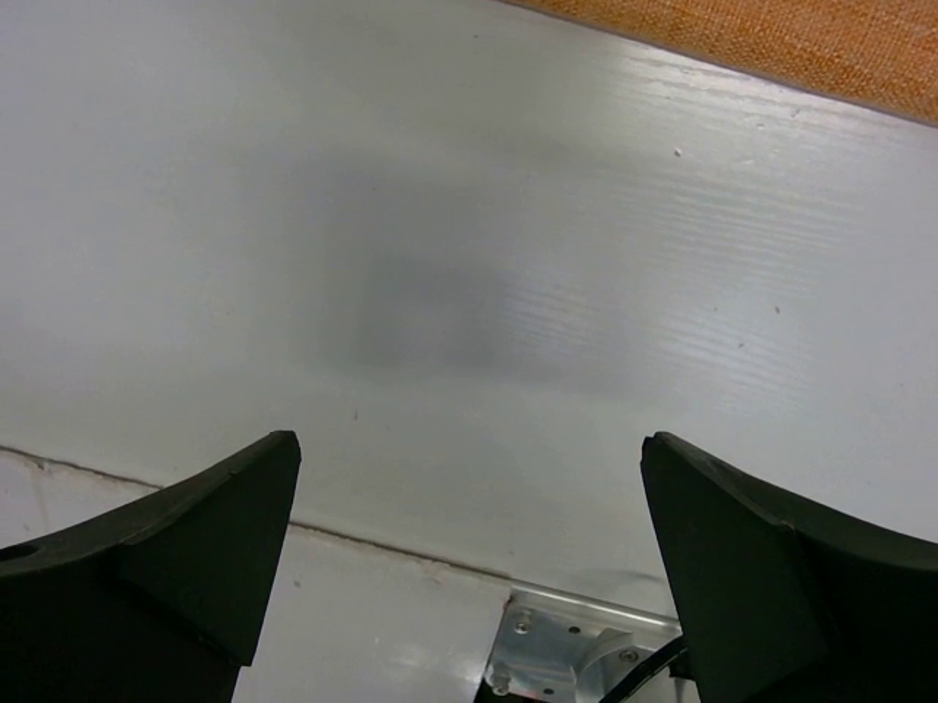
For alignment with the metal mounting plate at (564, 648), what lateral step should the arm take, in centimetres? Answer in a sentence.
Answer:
The left/right gap between the gripper fingers and the metal mounting plate at (564, 648) measures 4.9 cm to the right.
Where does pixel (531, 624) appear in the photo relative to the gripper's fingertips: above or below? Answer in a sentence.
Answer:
Pixel (531, 624) appears below the gripper's fingertips in the photo.
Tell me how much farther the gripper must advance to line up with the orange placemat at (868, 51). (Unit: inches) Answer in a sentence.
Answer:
Along where the gripper points, the separation between its tips and the orange placemat at (868, 51) is 4.3 in.
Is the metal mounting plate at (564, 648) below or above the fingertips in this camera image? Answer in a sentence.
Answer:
The metal mounting plate at (564, 648) appears below the fingertips in the camera image.
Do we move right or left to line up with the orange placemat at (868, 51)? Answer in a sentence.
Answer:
Relative to the end effector, the orange placemat at (868, 51) falls on the right.
